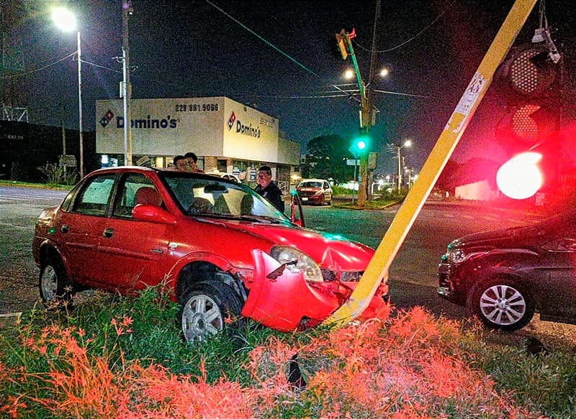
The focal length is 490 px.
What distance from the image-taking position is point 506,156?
3.17 m

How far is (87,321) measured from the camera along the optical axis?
161 inches

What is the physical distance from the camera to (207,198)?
5391 millimetres

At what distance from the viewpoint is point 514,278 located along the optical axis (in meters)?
5.55

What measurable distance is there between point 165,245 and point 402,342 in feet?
7.47

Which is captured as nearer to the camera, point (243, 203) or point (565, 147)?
point (565, 147)

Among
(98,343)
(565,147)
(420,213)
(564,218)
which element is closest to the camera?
(565,147)

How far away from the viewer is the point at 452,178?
251 feet

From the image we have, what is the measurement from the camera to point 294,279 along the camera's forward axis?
374 centimetres

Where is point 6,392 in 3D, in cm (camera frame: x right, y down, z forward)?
(-167, 109, 287)

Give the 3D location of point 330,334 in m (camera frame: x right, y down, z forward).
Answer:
(0.32, 0.96, 3.73)

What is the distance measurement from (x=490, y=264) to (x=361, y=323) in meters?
2.44

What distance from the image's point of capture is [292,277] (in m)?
3.75

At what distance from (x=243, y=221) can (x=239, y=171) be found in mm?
32846

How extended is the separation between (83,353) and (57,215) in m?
3.20

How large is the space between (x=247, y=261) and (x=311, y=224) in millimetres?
13387

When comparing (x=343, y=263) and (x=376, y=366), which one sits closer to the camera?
(x=376, y=366)

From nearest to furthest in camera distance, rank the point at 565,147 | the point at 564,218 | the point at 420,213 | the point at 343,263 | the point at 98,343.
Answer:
the point at 565,147
the point at 98,343
the point at 343,263
the point at 564,218
the point at 420,213

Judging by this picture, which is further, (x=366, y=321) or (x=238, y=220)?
(x=238, y=220)

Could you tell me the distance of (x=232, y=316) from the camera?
3.81 meters

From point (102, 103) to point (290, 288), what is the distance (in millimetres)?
37703

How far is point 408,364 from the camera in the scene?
3619 millimetres

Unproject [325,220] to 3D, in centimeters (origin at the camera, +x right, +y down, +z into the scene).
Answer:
(146, 45, 1911)
